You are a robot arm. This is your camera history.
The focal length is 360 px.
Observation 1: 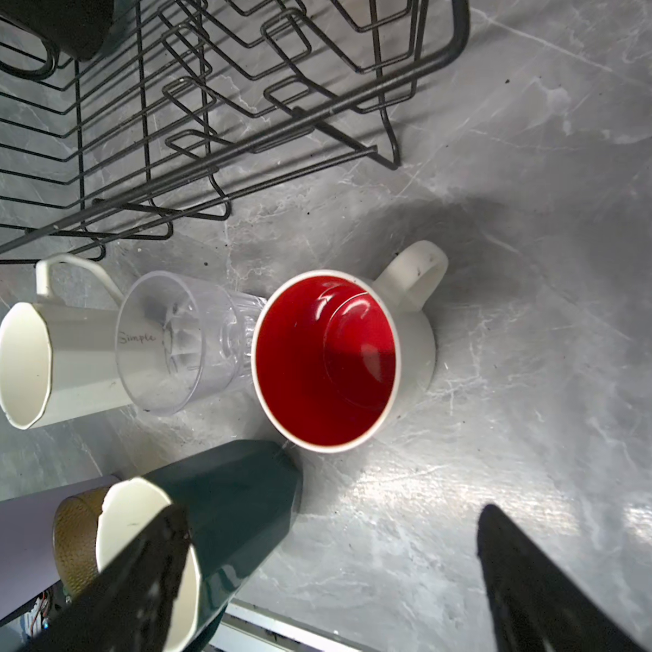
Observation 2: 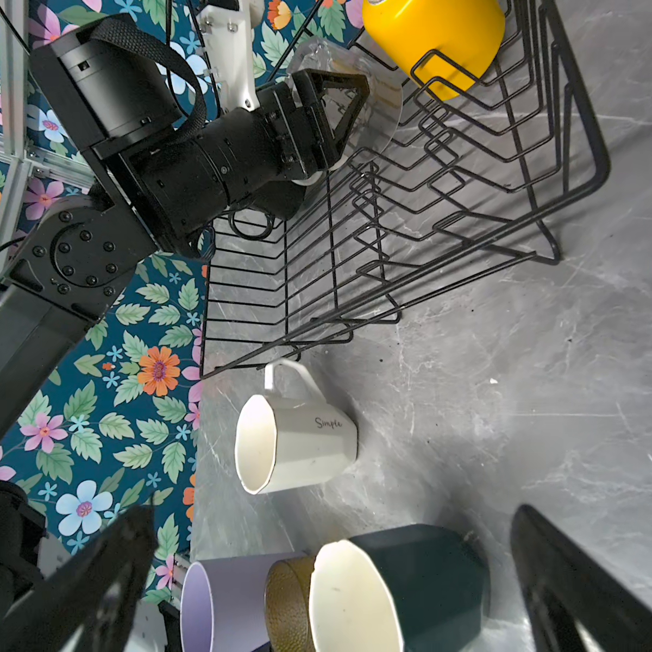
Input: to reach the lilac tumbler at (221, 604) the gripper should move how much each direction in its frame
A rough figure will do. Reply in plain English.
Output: Your fingertips get to the lilac tumbler at (221, 604) if you move the hand 9 centimetres left, 28 centimetres down and 12 centimetres forward.
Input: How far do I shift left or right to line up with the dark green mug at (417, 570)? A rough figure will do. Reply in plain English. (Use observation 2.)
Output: Laterally, the dark green mug at (417, 570) lies away from the gripper tips by 6 centimetres right.
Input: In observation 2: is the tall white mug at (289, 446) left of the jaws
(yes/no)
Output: Yes.
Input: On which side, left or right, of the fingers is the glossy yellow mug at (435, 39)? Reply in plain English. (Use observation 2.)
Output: Aligning the TCP with the glossy yellow mug at (435, 39) requires a shift to the right.
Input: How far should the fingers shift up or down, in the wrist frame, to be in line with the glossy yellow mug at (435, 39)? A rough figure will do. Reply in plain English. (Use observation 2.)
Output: The up/down move of the end effector in its own frame that lines it up with the glossy yellow mug at (435, 39) is 14 centimetres up.
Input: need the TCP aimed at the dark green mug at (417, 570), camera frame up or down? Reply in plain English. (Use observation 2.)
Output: In the camera picture, the vertical way to aim at the dark green mug at (417, 570) is down.
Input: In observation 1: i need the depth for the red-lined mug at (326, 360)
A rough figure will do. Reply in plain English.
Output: The depth of the red-lined mug at (326, 360) is 26 centimetres.
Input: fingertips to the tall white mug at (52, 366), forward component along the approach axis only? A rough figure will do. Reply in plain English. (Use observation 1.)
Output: Along the gripper's pointing direction, the tall white mug at (52, 366) lies ahead of the fingertips by 14 centimetres.
